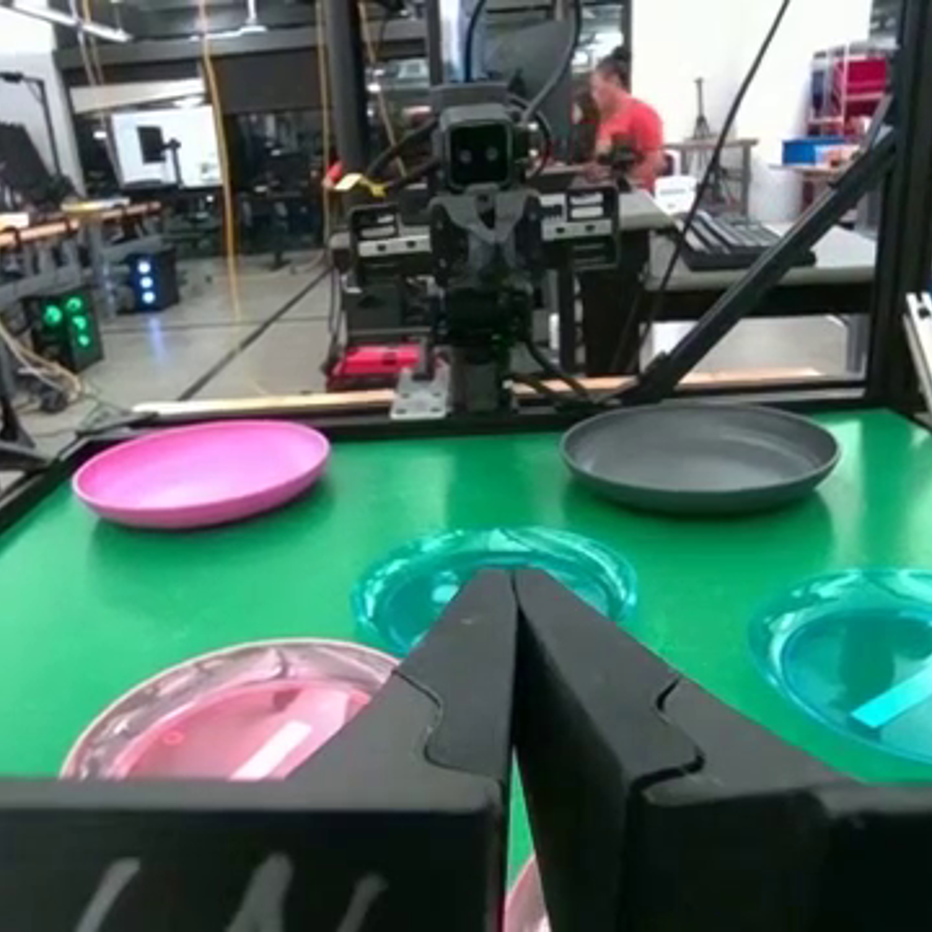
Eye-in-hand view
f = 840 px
1. Which vertical adjustment, up or down in the camera picture, aims the jaws straight at the pink plate near x=231, y=718?
(A) down
(B) up
(A)
2. Looking at the gripper, is the pink plate near x=231, y=718 off to its left or its right?
(A) right
(B) left
(B)
3. What's the forward offset of the pink plate near x=231, y=718 from the fingertips along the tool axis?
(A) 0.23 m
(B) 0.36 m
(A)
